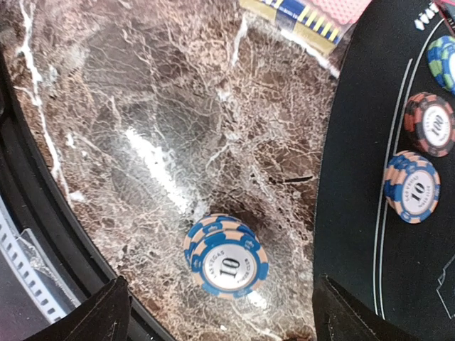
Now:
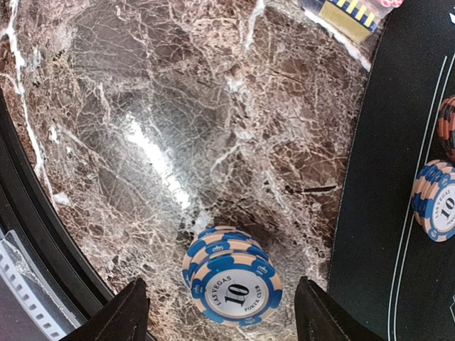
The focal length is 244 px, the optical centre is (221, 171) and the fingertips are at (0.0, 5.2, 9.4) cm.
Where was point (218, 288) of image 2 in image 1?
[213, 262]
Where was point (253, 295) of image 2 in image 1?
[243, 267]
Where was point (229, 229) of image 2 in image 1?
[223, 215]
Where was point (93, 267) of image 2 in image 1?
[104, 257]
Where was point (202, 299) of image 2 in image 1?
[200, 273]
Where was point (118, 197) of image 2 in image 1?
[128, 193]
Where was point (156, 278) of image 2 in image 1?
[160, 263]
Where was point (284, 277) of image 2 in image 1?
[272, 259]
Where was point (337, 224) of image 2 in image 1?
[316, 209]
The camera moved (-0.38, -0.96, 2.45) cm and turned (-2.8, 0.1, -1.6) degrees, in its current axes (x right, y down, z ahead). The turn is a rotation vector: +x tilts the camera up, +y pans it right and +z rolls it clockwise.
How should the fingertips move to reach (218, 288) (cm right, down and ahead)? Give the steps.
Same point in image 1: (213, 262)
Lens distortion: too large to triangulate
Depth ≈ 9.5 cm
Right of the camera ≈ -0.1 cm
Down from the camera ≈ 5.0 cm
From the fingertips = (right, down, depth) - fingertips = (-0.1, 5.0, 9.5) - (0.0, 5.2, 9.4) = (-0.1, -0.2, 0.1) cm
If I closed now, would that point be between the fingertips? yes
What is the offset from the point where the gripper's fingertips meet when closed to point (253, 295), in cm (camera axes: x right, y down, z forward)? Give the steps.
Same point in image 1: (243, 267)
Lens distortion: too large to triangulate
Depth ≈ 9.4 cm
Right of the camera ≈ 1.4 cm
Down from the camera ≈ 5.3 cm
From the fingertips = (right, down, depth) - fingertips = (1.4, 5.3, 9.4) - (0.0, 5.2, 9.4) = (1.4, 0.1, 0.0) cm
If I closed now, would that point be between the fingertips? yes
